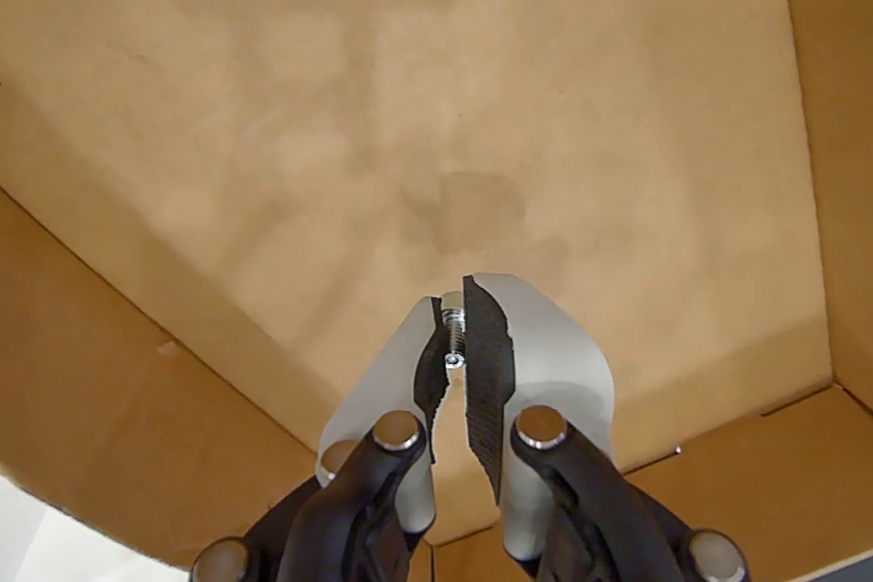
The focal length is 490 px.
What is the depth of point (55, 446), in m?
0.110
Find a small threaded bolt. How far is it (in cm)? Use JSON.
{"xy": [453, 303], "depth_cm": 13.0}
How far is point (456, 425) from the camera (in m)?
0.193
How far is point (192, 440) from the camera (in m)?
0.146
